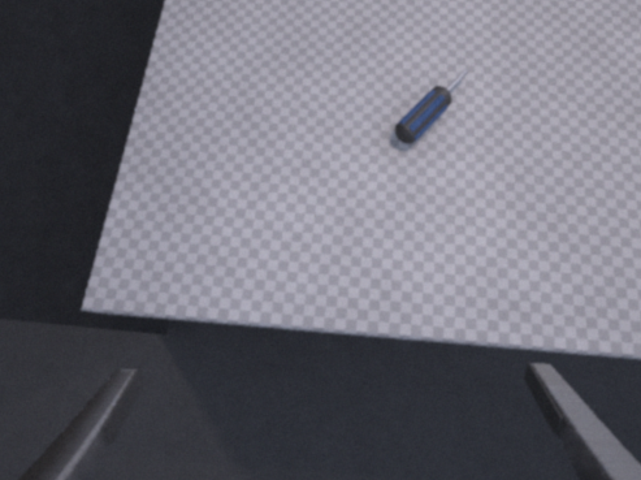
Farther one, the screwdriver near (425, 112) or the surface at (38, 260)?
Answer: surface at (38, 260)
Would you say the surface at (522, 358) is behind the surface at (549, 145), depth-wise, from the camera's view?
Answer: Yep
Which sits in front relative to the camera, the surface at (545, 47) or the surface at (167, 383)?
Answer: surface at (545, 47)
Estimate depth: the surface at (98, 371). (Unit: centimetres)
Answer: 100
